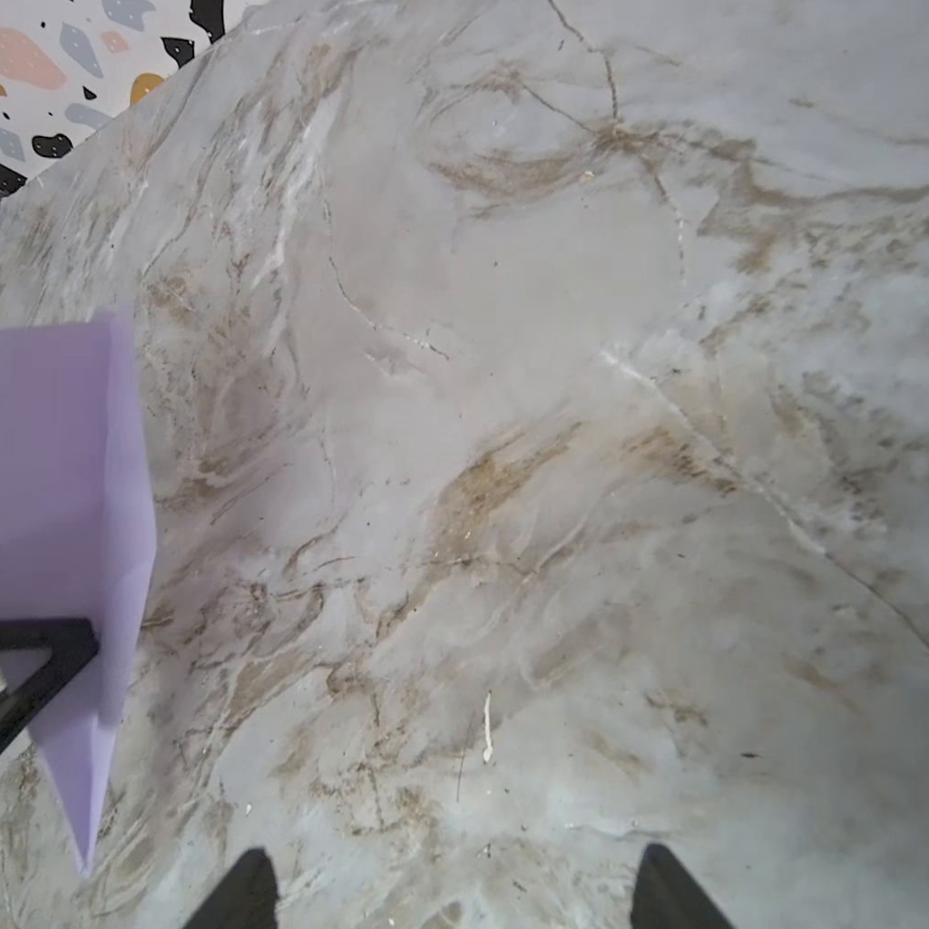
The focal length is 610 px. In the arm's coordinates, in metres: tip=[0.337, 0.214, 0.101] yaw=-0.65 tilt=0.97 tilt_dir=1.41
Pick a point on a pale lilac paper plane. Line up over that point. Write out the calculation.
Pale lilac paper plane: at (23, 401)
Going straight down, the gripper lands at: (630, 833)
Gap right in the picture ~ -0.151 m
Gap up in the picture ~ 0.119 m
Picture right, in the arm's axes = (cos(yaw), sin(yaw)) = (cos(-0.65), sin(-0.65)) = (0.796, -0.605)
Picture up, in the arm's axes = (-sin(yaw), cos(yaw)) = (0.605, 0.796)
Move = gap right * picture right + gap up * picture up = -0.151 * (0.796, -0.605) + 0.119 * (0.605, 0.796) = (-0.048, 0.186) m
New position = tip + move = (0.337, 0.214) + (-0.048, 0.186) = (0.289, 0.400) m
Distance to move = sqrt((-0.048)**2 + 0.186**2) = 0.192 m
Lined up before the move (within 0.02 m)? 0.192 >= 0.02, so no
